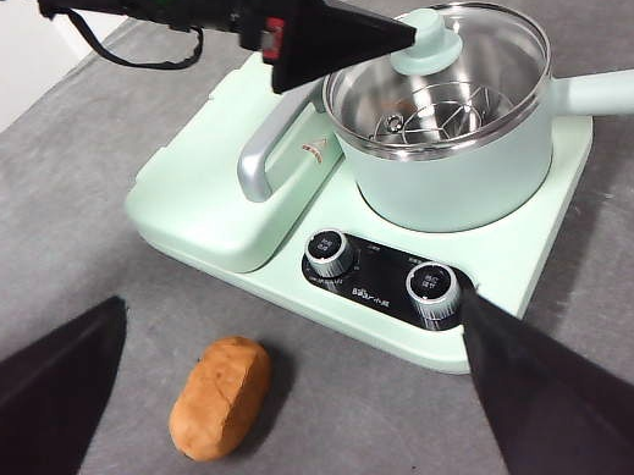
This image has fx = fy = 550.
Q: vertically in the picture, does the lid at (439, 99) go down or up to reach the tan potato?
A: down
Q: To get to the tan potato, must the lid move right or left in the picture?
A: left
Q: Is the 7cm finger gap too small to fit the lid?
A: yep
